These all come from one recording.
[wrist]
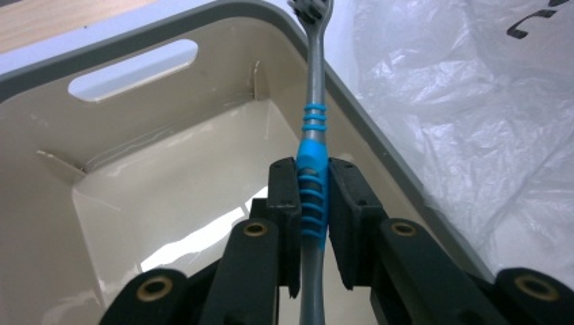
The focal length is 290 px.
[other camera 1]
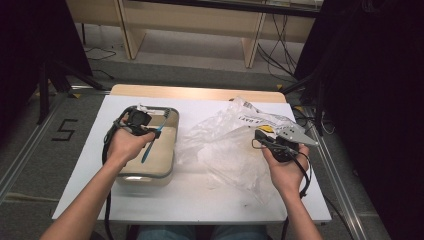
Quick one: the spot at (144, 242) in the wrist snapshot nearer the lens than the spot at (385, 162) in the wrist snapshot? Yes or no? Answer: no
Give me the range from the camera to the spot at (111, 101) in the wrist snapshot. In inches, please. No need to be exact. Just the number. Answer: 8
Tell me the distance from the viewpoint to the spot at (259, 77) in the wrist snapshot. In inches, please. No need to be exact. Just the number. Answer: 9
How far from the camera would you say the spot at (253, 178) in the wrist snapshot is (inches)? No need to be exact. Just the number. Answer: 9
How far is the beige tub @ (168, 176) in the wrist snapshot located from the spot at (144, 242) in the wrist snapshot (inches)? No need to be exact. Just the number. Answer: 2
